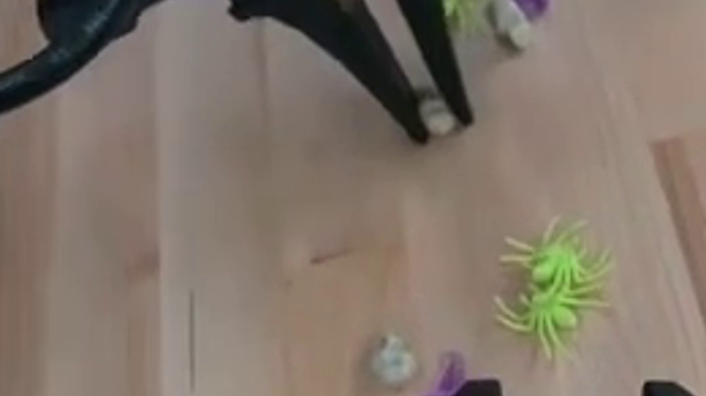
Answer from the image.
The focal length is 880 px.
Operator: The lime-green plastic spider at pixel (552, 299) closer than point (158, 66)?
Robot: Yep.
